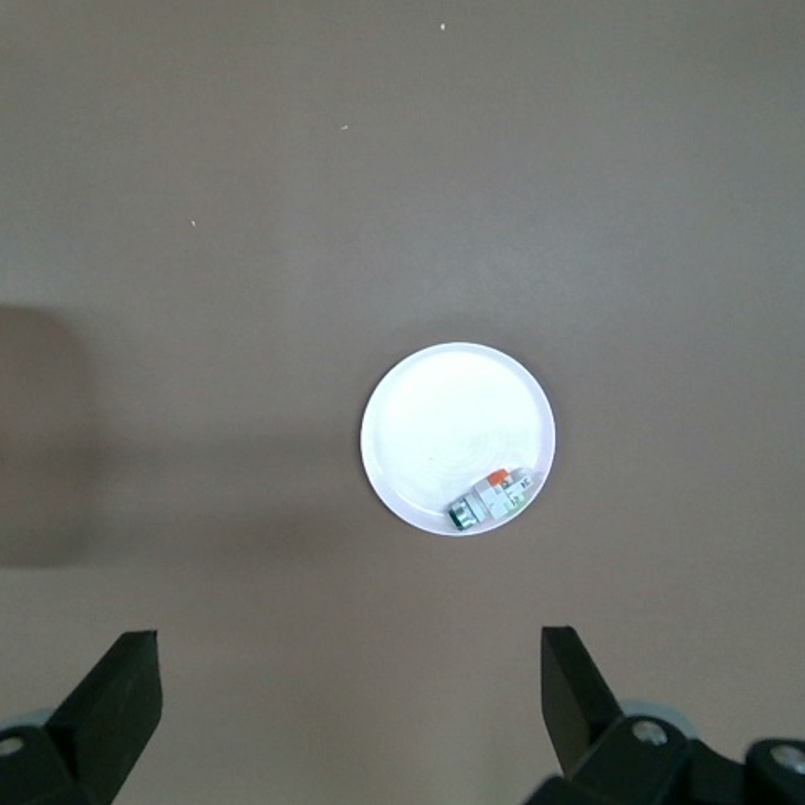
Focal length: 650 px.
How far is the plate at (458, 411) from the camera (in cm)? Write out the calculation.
Actual size ~ 18.4 cm
Opposite edges: (457, 342), (457, 535)
Apparent size = 535 - 342 = 193 px
Distance = focal length * actual size / apparent size = 650 * 18.4 / 193 = 62.0 cm
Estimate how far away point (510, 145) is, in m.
0.607
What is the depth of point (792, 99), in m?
0.606
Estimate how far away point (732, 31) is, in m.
0.600
